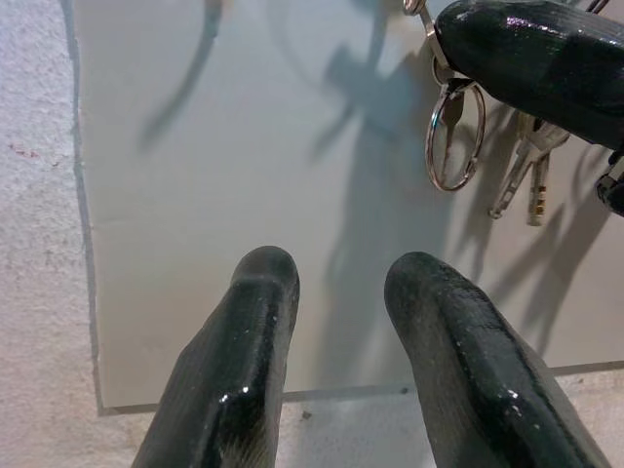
Query: For pixel 73,153 and pixel 135,325, whose distance to the camera is larger?
Result: Pixel 135,325.
Query: Is pixel 469,183 nearer the camera than pixel 489,73, or is it the reverse?
Result: Pixel 489,73.
Query: Could you estimate how far pixel 487,43 is from the camera?
Result: 12.0cm.
Query: Can you tell how far pixel 406,181 is from the camera?
Result: 17.7cm.
Query: How far is pixel 253,104 from where the picture was taken?
Result: 15.2cm.
Query: Tell me the distance between pixel 469,183 and pixel 406,181.
Result: 3.2cm.
